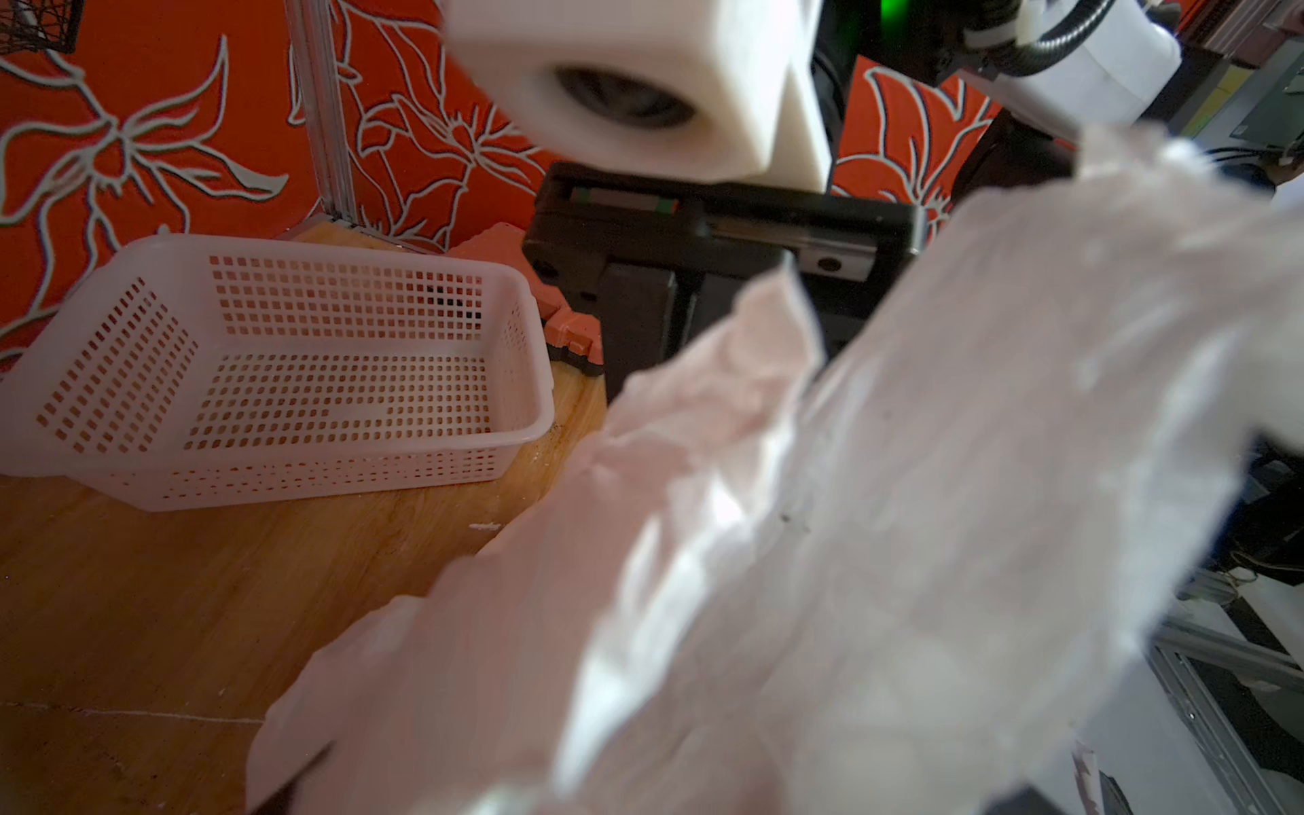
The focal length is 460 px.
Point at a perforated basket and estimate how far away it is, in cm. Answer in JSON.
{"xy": [282, 367], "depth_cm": 48.4}
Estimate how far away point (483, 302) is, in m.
0.564
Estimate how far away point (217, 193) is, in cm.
55.9
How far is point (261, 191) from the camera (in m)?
0.619
